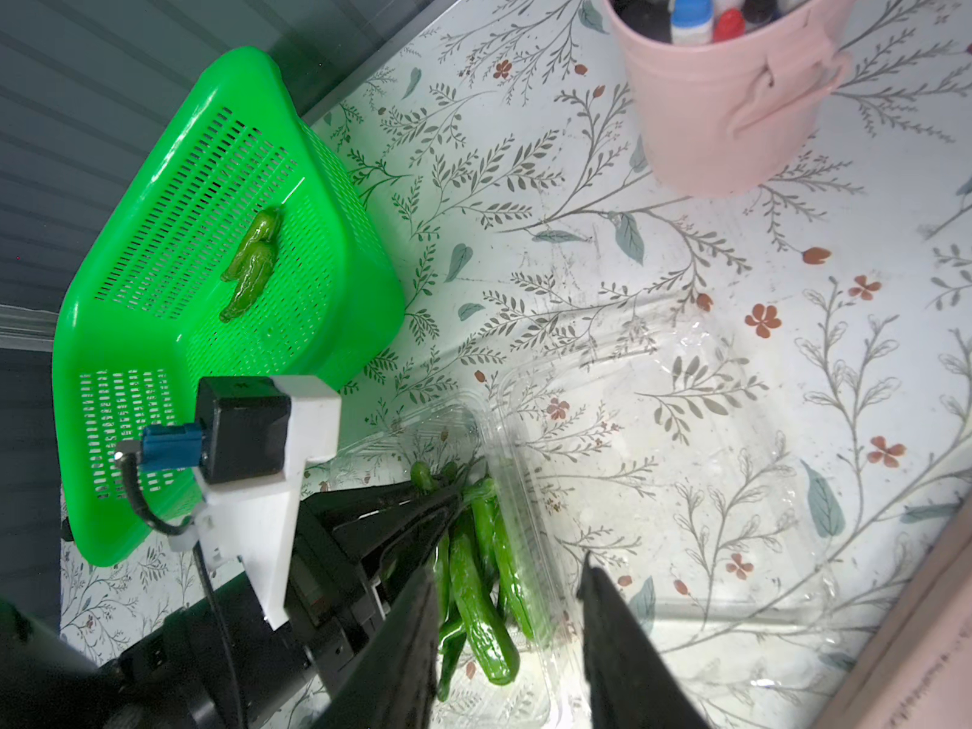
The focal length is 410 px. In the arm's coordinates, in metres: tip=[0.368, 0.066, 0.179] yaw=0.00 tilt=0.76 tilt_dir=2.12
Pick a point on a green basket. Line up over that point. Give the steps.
Green basket: at (237, 158)
Going straight down, the gripper lands at: (515, 590)
Gap right in the picture ≈ -0.341 m
Gap up in the picture ≈ 0.265 m
Picture right, in the arm's axes = (cos(yaw), sin(yaw)) = (cos(0.00), sin(0.00)) = (1.000, 0.000)
Picture up, in the arm's axes = (-sin(yaw), cos(yaw)) = (0.000, 1.000)
Move = gap right * picture right + gap up * picture up = -0.341 * (1.000, 0.000) + 0.265 * (0.000, 1.000) = (-0.341, 0.265) m
Goal = tip + move = (0.368, 0.066) + (-0.341, 0.265) = (0.027, 0.331) m
Length of the move = sqrt((-0.341)^2 + 0.265^2) = 0.432 m
Lined up before the move (within 0.02 m)? 0.432 >= 0.02, so no
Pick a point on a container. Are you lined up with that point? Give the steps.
Container: at (728, 99)
Going straight down, the gripper lands at: (515, 590)
Gap right in the picture ≈ 0.057 m
Gap up in the picture ≈ 0.160 m
Picture right, in the arm's axes = (cos(yaw), sin(yaw)) = (cos(0.00), sin(0.00)) = (1.000, 0.000)
Picture up, in the arm's axes = (-sin(yaw), cos(yaw)) = (0.000, 1.000)
Move = gap right * picture right + gap up * picture up = 0.057 * (1.000, 0.000) + 0.160 * (0.000, 1.000) = (0.057, 0.160) m
Goal = tip + move = (0.368, 0.066) + (0.057, 0.160) = (0.425, 0.226) m
Length of the move = sqrt(0.057^2 + 0.160^2) = 0.170 m
Lined up (within 0.02 m)? 0.170 >= 0.02, so no
